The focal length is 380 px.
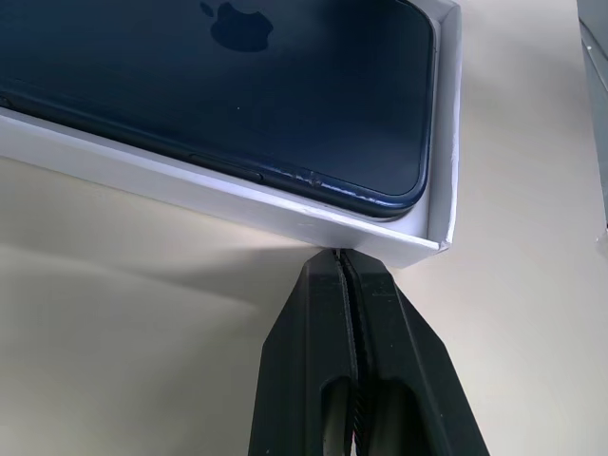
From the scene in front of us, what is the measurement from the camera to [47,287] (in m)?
0.082

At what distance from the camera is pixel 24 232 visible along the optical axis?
0.083 m

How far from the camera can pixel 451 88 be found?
119mm

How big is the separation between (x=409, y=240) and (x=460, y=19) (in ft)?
0.324

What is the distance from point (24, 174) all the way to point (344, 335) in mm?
79

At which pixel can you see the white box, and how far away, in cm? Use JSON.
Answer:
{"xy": [199, 184], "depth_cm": 8.0}

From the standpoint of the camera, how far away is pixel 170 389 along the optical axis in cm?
8.0

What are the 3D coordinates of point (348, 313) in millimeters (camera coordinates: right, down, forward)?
(8, 15, 67)

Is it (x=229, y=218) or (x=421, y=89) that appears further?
(x=421, y=89)

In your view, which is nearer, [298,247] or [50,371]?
[50,371]

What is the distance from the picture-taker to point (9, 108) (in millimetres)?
75

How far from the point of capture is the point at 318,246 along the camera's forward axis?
100 mm

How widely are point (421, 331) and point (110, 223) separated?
73 mm

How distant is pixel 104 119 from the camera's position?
7.7 cm

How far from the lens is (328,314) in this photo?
0.066 metres

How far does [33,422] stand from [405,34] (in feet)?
0.478

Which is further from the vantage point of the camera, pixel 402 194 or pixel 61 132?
pixel 402 194

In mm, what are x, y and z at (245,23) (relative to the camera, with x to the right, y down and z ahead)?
(-16, -57, 102)
